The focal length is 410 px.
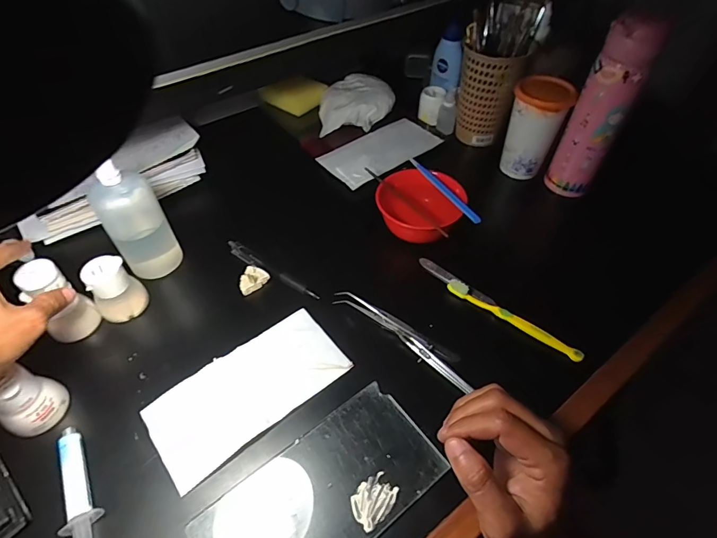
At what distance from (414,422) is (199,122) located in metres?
0.639

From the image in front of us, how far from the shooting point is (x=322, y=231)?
65.8cm

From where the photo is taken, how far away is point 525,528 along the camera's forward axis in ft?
0.888

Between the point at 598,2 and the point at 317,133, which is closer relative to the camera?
the point at 317,133

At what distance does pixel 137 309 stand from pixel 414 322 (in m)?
0.338

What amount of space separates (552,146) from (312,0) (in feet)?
1.239

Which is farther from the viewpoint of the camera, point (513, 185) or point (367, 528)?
point (513, 185)

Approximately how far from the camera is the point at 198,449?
369 millimetres

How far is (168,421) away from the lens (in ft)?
1.253

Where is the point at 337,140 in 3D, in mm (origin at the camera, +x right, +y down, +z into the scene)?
(-35, -212, 673)

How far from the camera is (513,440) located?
0.279 metres

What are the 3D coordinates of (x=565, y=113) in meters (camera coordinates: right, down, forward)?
(0.274, -0.206, 0.541)

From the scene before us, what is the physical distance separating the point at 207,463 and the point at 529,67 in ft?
2.193

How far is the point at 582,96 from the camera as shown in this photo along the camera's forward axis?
521 mm

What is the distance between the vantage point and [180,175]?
583 mm

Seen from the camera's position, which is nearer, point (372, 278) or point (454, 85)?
point (372, 278)

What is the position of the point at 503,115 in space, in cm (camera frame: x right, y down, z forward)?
(21.9, -23.1, 61.7)

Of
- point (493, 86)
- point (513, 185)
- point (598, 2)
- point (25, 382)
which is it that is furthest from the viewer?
point (598, 2)

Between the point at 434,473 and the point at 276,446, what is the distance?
0.464ft

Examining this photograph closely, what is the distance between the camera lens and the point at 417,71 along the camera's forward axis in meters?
0.805

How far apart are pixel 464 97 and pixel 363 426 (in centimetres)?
50.7

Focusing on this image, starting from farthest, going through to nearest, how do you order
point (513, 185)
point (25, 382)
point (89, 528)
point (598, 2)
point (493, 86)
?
1. point (598, 2)
2. point (513, 185)
3. point (493, 86)
4. point (25, 382)
5. point (89, 528)

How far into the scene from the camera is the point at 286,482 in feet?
2.128
